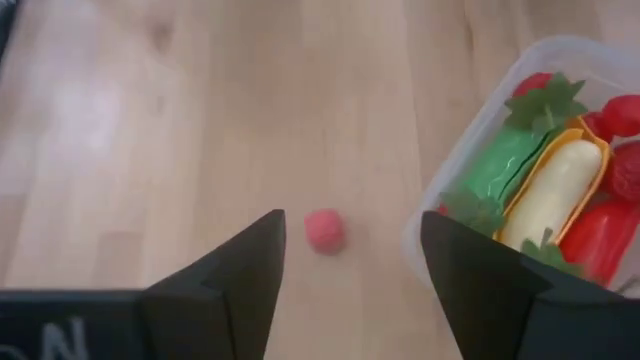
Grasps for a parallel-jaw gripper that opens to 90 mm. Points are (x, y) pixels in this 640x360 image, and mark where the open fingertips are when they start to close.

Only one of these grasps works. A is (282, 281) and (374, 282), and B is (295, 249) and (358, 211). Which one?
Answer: B

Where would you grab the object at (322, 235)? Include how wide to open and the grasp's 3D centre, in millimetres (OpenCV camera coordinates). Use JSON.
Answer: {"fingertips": [[295, 233], [357, 227]], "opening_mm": 47, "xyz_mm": [5, 38, 239]}

